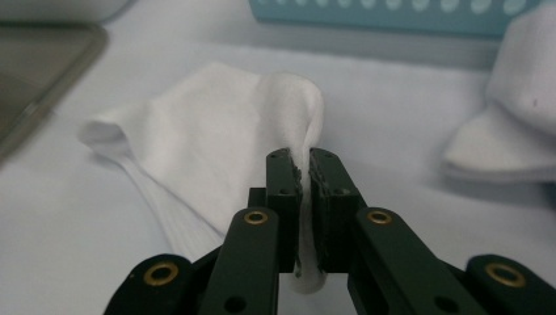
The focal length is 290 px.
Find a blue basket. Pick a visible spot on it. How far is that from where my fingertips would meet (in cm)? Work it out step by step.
Where the fingertips would meet: at (299, 174), depth: about 11.2 cm
Blue basket: at (475, 17), depth: about 15.9 cm
Ahead = object depth - fingertip depth = 15.9 - 11.2 = 4.7 cm
Right of the fingertips: about 10.3 cm
Down from the fingertips: about -8.5 cm
Distance = sqrt(ahead^2 + right^2 + down^2) = sqrt(4.7^2 + 10.3^2 + (-8.5)^2) = 14.2 cm
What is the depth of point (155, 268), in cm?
5.7
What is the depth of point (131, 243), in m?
0.136
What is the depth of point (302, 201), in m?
0.090
